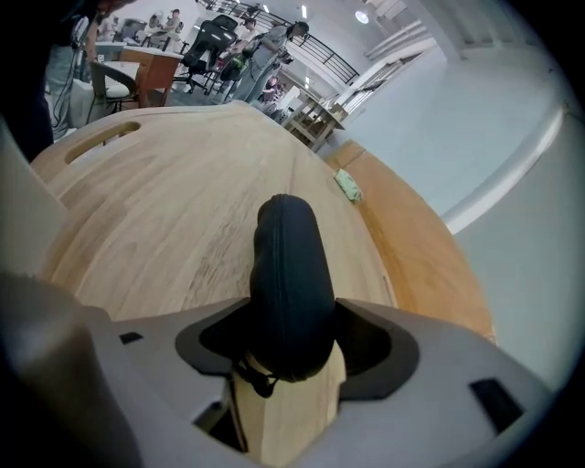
How far does the camera sit from point x=358, y=164? (in inches) Reply in plain English.
=> The camera sees point x=358, y=164 at a depth of 34.5 in.
Camera-to-point x=292, y=174 range? (in inches) Reply in plain English.
=> The distance from the camera to point x=292, y=174 is 12.8 in.
How much is the distance from point x=281, y=110 to point x=398, y=205? (in inches) Reply in plain English.
=> The vector from point x=281, y=110 to point x=398, y=205 has a length of 101.7 in.
Depth to point x=398, y=205, please. (in inches) Reply in plain English.
=> The distance between the lens and point x=398, y=205 is 20.1 in.
Hey, which is nearer the camera, point x=281, y=110 or point x=368, y=260? Reply in plain English.
=> Comparing point x=281, y=110 with point x=368, y=260, the nearer to the camera is point x=368, y=260.
Check: point x=365, y=109 nearer than 100 in to camera? Answer yes or no.
=> Yes.
how far away is point x=407, y=306 from the camera in this shot
(in inches) Reply in plain English.
=> The camera is separated from point x=407, y=306 by 12.4 in.
